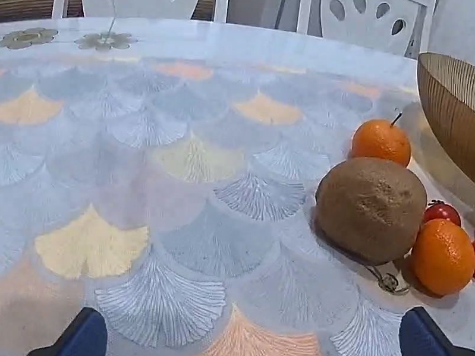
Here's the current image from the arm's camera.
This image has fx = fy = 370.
From the camera's viewpoint, should the brown fruit near <371, 202> be moved left or right to close the sideways gap to the tangerine near <444, 256>?

Right

To keep the tangerine near <444, 256> from colliding with the brown fruit near <371, 202>, which sideways direction in the image should it not be moved, left or right?

Left

